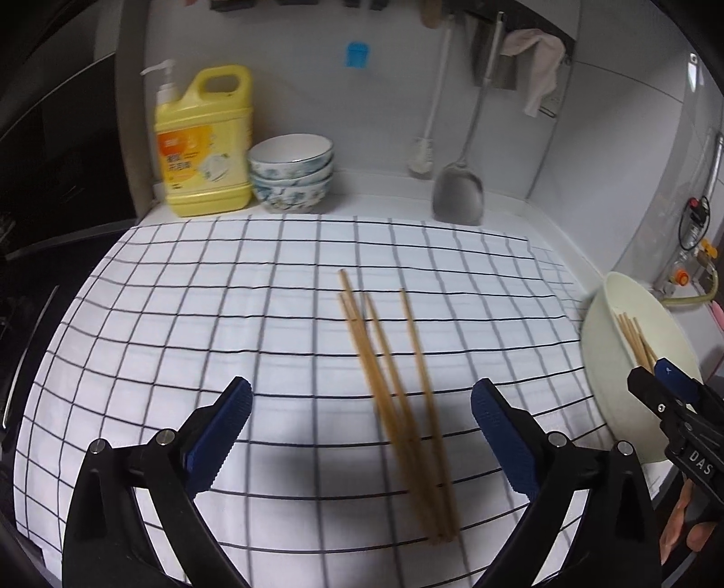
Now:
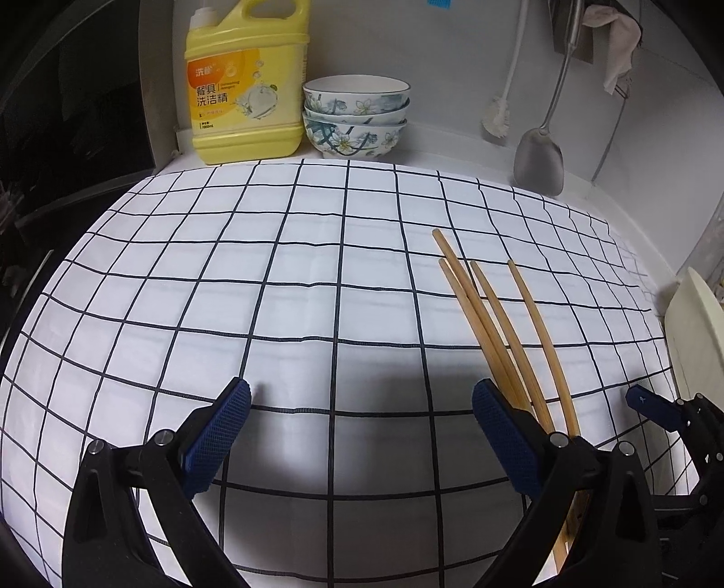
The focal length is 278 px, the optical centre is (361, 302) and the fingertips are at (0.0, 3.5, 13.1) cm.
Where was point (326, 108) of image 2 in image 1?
[264, 175]
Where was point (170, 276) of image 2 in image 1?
[157, 312]
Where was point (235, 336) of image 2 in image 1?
[200, 350]
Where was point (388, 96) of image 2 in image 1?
[310, 161]
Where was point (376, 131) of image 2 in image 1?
[303, 190]
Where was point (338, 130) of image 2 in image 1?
[273, 192]
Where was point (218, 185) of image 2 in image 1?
[187, 239]
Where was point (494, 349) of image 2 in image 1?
[366, 357]
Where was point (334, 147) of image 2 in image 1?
[273, 204]
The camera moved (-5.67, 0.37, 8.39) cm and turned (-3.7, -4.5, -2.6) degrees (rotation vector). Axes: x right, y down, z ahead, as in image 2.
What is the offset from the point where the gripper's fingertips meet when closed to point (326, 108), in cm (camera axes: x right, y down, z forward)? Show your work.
In image 1: (264, 175)
Lens distortion: too large to triangulate
Depth ≈ 22.3 cm
Right of the camera ≈ -3.5 cm
Down from the camera ≈ -19.0 cm
From the fingertips = (right, down, depth) - fingertips = (-3.5, -19.0, 22.3) - (0.0, 3.5, 13.1) = (-3.5, -22.5, 9.2) cm
Would closing now pinch that exact spot? no
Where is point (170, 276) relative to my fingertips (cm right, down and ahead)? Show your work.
In image 1: (157, 312)
Lens distortion: too large to triangulate
Depth ≈ 16.0 cm
Right of the camera ≈ -13.4 cm
Down from the camera ≈ -1.8 cm
From the fingertips = (right, down, depth) - fingertips = (-13.4, -1.8, 16.0) - (0.0, 3.5, 13.1) = (-13.4, -5.3, 2.9) cm
Would closing now pinch that exact spot? no
